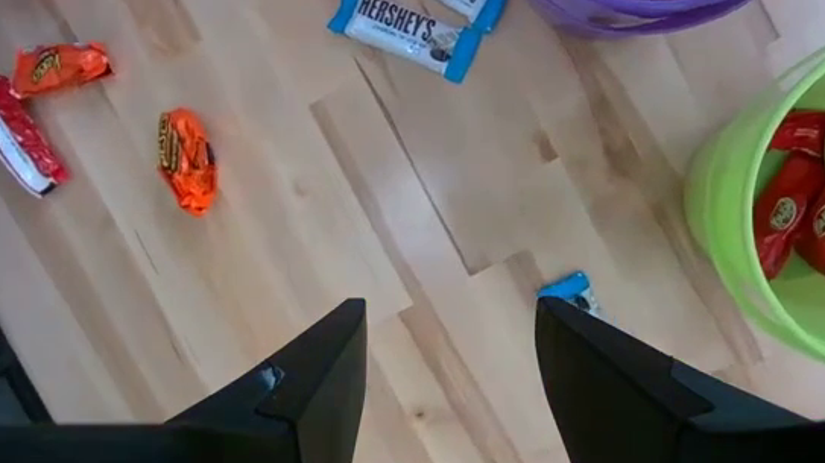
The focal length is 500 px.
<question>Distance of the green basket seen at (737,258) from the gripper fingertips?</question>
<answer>16.5 cm</answer>
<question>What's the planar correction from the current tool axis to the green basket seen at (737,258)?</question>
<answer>right by 12.8 cm, down by 2.6 cm</answer>
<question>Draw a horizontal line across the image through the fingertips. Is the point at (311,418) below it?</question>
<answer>yes</answer>
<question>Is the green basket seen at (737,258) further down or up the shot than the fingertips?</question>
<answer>up</answer>
